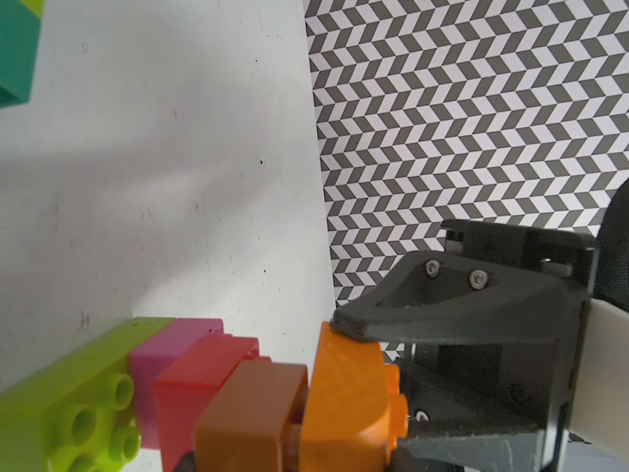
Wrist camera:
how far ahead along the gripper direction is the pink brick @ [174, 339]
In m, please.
0.041

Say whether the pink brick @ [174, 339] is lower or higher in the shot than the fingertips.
Higher.

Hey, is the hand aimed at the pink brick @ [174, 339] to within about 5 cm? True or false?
True.

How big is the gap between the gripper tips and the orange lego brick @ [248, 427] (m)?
0.025

